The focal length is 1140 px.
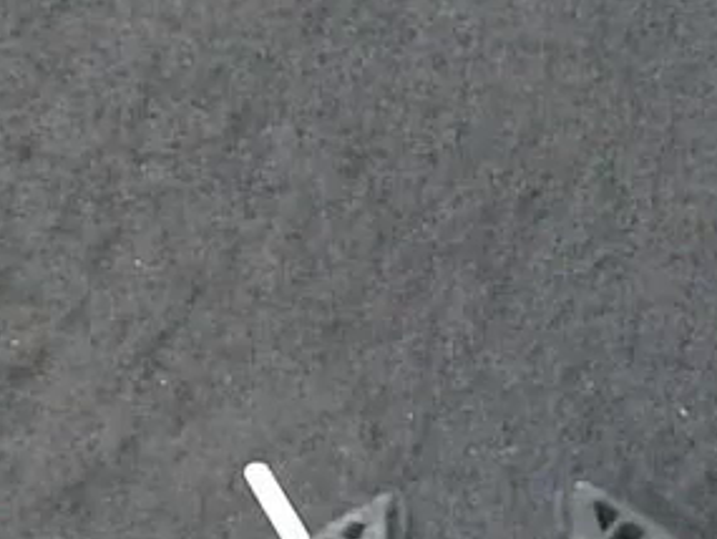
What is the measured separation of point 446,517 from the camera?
0.172 metres

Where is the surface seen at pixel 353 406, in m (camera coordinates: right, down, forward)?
(-0.001, 0.022, 0.181)

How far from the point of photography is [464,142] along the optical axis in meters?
0.198

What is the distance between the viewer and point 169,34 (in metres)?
0.213

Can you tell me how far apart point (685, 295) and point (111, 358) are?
3.67 inches

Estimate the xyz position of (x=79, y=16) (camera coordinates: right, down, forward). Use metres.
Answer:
(-0.048, -0.044, 0.217)

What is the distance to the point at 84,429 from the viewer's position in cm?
18.5

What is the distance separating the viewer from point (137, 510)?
0.584 feet

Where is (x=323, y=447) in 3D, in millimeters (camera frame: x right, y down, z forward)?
(-6, 28, 179)

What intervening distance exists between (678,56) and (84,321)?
0.111 meters

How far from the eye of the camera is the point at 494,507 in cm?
17.2

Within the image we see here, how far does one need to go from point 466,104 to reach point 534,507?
72mm

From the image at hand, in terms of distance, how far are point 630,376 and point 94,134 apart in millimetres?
100

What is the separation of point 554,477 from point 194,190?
0.256 ft

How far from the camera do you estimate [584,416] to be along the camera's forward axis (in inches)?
6.92

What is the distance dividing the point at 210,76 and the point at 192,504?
7.6 cm

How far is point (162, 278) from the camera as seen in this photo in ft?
0.636

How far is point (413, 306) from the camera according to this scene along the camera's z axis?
18.7 centimetres
